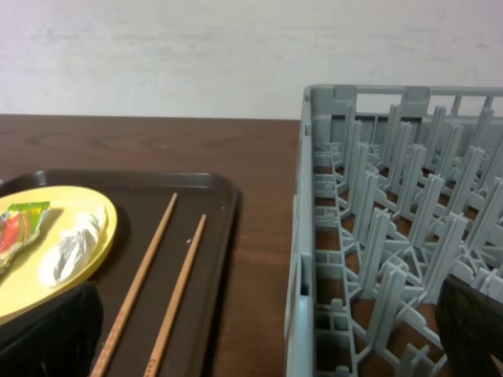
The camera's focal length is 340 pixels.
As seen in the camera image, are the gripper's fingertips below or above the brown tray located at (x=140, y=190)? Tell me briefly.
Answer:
The gripper's fingertips appear below the brown tray located at (x=140, y=190) in the camera image.
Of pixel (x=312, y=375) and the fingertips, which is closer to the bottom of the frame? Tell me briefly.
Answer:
Pixel (x=312, y=375) is closer to the bottom edge than the fingertips.
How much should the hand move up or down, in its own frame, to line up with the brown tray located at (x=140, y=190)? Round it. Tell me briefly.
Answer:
It's 11 cm down in the gripper's frame.
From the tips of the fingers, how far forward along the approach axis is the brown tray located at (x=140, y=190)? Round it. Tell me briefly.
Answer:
31 cm ahead.
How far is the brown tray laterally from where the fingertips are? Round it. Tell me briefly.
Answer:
Estimate: 15 cm to the left.
